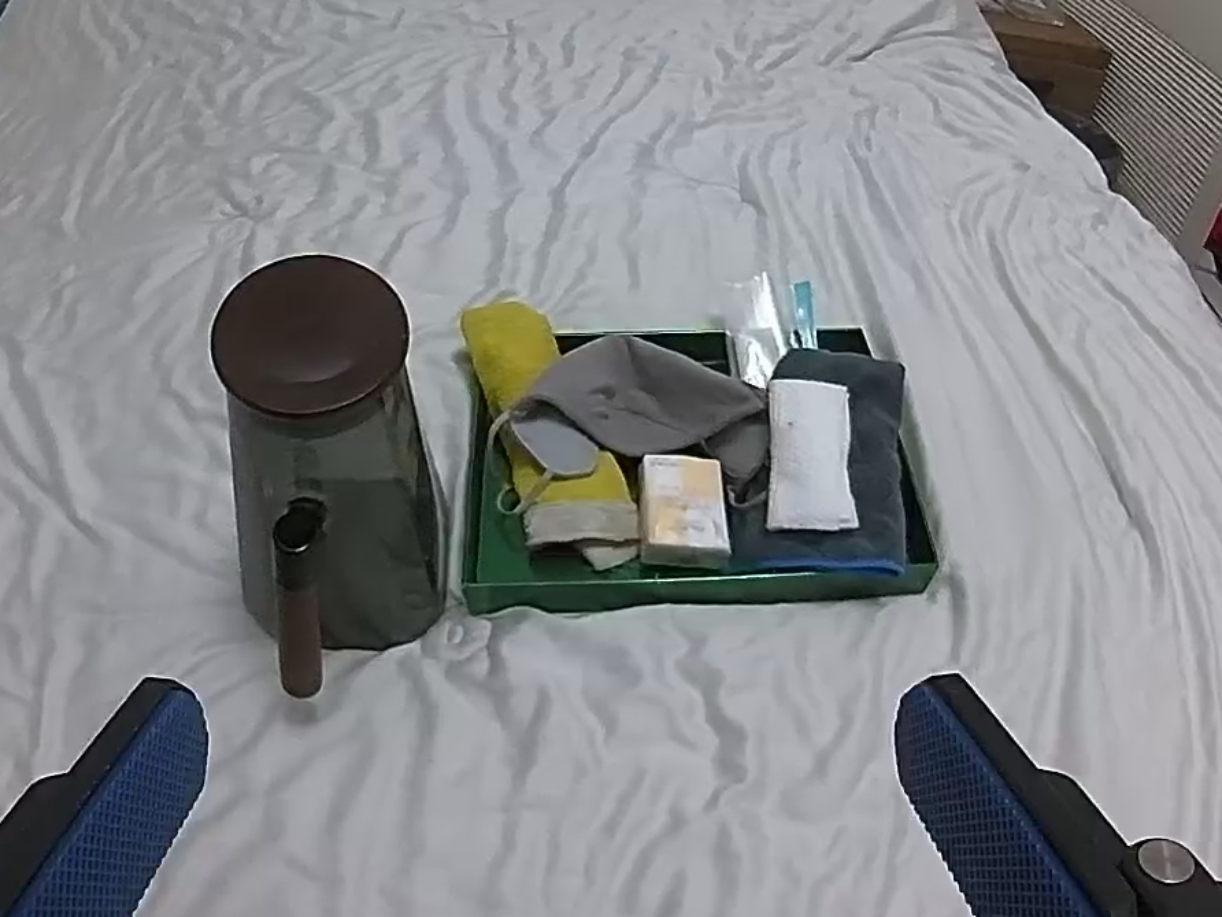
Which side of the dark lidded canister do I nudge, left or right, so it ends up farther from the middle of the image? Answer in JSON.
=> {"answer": "right"}
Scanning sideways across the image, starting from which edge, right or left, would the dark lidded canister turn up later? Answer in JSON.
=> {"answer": "right"}
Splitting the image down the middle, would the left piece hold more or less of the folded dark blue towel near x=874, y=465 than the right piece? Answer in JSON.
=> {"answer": "less"}
